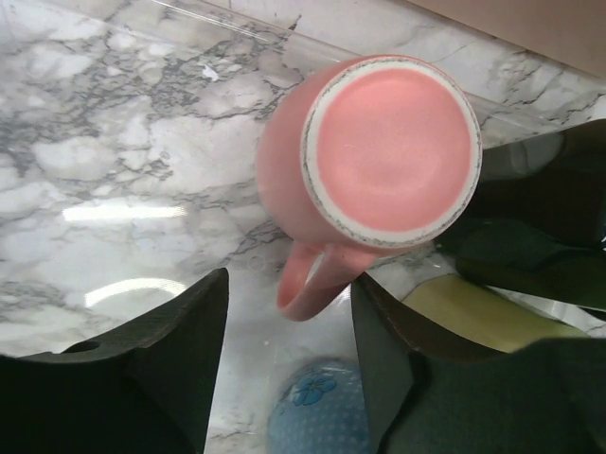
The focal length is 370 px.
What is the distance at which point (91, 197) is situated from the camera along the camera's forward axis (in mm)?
196

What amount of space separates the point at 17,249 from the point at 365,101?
199 millimetres

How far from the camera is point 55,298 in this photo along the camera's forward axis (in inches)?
7.85

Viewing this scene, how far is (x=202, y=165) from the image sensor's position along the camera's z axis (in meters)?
0.203

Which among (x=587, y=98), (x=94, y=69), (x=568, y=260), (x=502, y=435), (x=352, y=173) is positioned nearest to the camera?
(x=502, y=435)

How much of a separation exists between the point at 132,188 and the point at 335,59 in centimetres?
13.3

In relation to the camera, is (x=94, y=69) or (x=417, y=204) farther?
(x=94, y=69)

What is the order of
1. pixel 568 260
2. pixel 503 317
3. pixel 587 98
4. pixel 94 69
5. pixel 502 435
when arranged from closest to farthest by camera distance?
pixel 502 435
pixel 568 260
pixel 503 317
pixel 94 69
pixel 587 98

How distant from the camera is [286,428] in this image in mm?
178

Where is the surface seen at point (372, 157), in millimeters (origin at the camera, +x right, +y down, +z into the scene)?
(17, -19, 96)

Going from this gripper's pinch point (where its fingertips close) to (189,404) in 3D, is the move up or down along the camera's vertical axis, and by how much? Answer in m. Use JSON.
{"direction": "down", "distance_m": 0.028}

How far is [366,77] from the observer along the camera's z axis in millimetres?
97

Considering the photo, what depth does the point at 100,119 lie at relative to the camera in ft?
0.632

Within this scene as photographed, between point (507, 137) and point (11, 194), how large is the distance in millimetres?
282

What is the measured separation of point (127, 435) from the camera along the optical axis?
0.069 meters

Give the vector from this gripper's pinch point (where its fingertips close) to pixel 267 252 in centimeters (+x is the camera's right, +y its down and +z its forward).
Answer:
(-1.5, -0.7, 6.4)

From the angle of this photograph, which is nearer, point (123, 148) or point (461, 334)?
point (461, 334)

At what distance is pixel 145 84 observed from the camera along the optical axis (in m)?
0.194

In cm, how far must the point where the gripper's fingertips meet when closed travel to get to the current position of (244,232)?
7.0

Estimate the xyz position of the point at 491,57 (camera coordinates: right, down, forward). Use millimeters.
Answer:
(111, -104, 219)

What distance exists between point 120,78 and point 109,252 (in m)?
0.092

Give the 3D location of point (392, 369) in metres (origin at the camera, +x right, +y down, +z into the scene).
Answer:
(0.019, 0.030, 0.080)

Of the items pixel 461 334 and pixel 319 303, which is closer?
pixel 319 303

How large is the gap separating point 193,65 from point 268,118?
0.048m

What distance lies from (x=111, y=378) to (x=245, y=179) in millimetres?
156

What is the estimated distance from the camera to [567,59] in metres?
0.217

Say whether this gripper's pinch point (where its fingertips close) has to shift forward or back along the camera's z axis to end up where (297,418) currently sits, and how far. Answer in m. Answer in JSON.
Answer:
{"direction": "forward", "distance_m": 0.025}
